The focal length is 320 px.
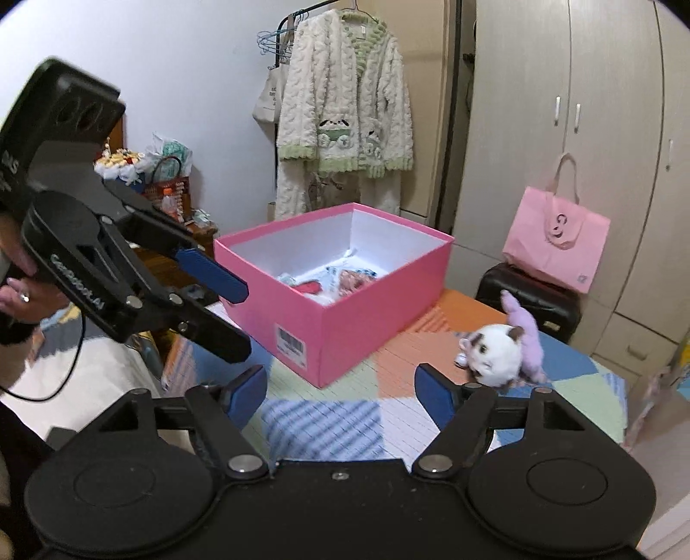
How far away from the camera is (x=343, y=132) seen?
1017 mm

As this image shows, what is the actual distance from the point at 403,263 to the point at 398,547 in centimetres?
52.6

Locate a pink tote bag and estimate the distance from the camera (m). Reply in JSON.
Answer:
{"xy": [556, 246], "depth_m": 0.821}

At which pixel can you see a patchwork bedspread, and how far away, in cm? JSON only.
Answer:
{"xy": [345, 418], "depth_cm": 30.9}

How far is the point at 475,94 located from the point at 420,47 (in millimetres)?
382

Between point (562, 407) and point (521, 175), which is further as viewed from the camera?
point (521, 175)

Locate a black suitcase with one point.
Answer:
(531,306)

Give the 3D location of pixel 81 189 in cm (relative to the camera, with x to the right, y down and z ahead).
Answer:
(-15.0, -6.4, 13.3)

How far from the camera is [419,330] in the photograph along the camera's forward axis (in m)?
0.447

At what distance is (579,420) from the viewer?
0.209 ft

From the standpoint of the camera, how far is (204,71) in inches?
43.75

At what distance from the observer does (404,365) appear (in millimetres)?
382

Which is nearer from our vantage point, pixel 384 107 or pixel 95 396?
pixel 95 396

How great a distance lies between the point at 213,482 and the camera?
4.9cm

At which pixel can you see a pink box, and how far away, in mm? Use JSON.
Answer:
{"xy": [345, 315], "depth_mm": 309}

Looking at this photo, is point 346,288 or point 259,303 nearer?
point 259,303

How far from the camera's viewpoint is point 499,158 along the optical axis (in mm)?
946

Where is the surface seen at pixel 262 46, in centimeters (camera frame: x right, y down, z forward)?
(-33.9, -111.2, 106.4)

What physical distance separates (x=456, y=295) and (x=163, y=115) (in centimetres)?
140.3

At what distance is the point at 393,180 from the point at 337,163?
35.6 centimetres

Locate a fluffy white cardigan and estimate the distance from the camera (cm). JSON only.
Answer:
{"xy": [343, 112], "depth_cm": 98.5}

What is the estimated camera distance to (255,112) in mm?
1380
